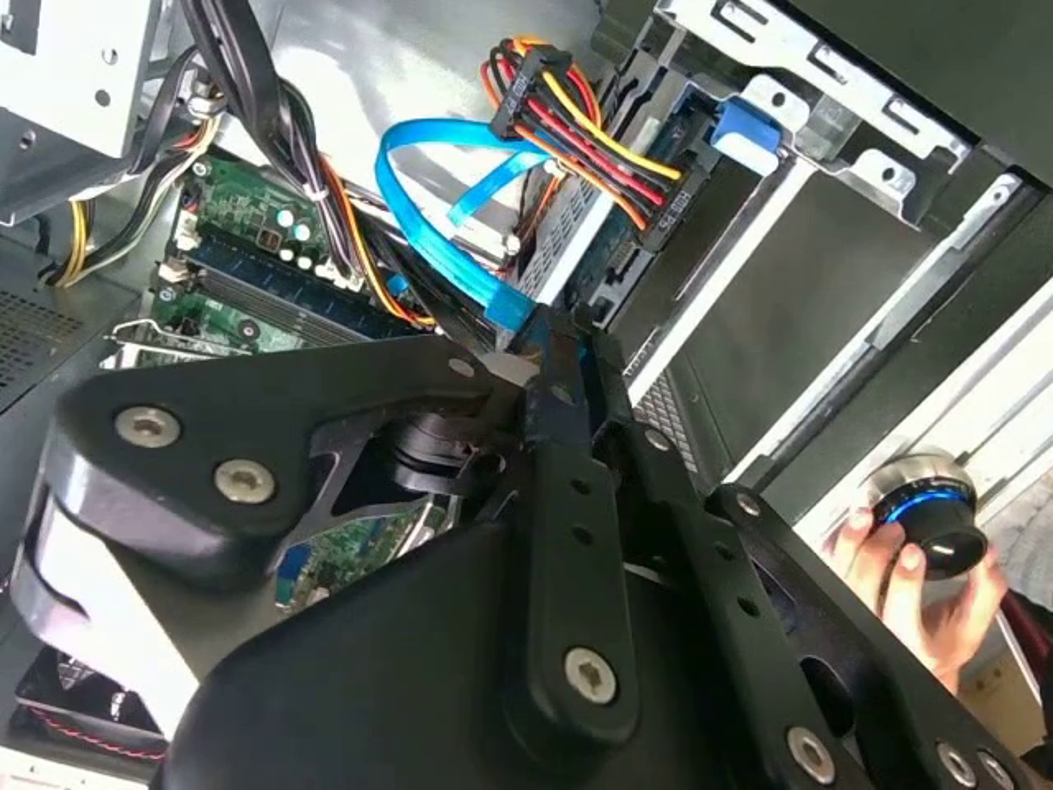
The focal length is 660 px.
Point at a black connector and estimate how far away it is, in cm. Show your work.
Pixel: (543, 56)
Edges: (493, 133), (557, 47)
Size in the image = √((557 − 493)² + (133 − 47)²) = 107 px
Physical size ≈ 2.6 cm
Distance from the camera = focal length × physical size ÷ size in the image = 660 × 2.6 ÷ 107 = 16.0 cm
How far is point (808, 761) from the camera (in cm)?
6.5
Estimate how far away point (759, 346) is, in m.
0.268
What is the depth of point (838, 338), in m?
0.219
